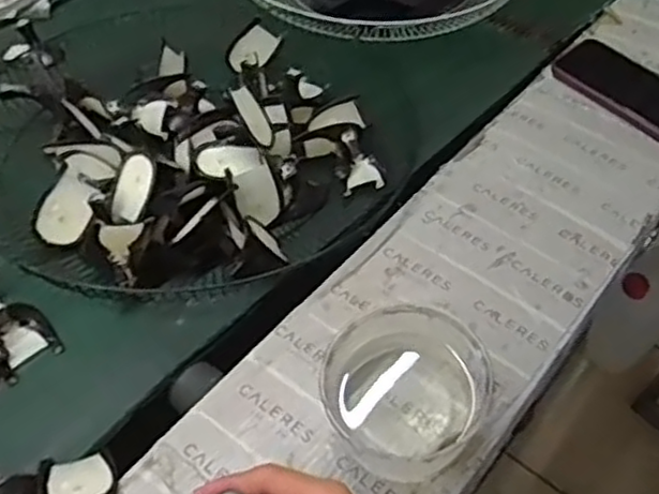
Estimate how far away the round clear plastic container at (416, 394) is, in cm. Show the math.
Opposite edges: (406, 306), (406, 483)
Real size ≈ 12.9 cm
Size in the image = 483 - 306 = 177 px
Focal length ≈ 740 px
Depth = focal length * real size / size in the image = 740 * 12.9 / 177 = 53.9 cm
